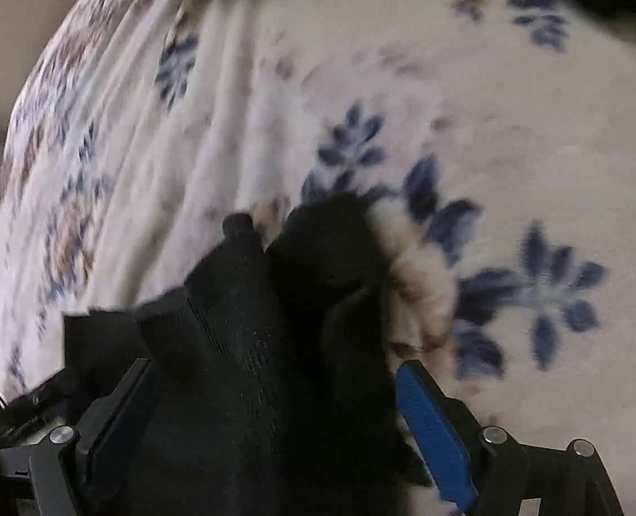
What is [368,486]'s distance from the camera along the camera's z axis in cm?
12.9

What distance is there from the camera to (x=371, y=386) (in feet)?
0.47

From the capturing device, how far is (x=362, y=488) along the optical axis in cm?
12.8

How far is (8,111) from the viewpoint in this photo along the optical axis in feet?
3.40

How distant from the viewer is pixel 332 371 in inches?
5.69

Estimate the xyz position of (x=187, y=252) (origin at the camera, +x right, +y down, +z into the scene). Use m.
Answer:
(-0.091, -0.004, 0.230)

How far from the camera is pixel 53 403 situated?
0.570 feet

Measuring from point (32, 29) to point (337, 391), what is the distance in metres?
1.62

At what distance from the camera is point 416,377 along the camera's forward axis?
0.336ft

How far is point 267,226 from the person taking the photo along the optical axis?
20.3 centimetres

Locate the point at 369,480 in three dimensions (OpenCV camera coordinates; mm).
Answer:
(26, 99, 130)

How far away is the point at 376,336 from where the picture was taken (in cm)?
15.3

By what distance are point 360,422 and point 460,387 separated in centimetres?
4.8

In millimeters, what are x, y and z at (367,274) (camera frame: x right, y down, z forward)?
(22, 7, 154)
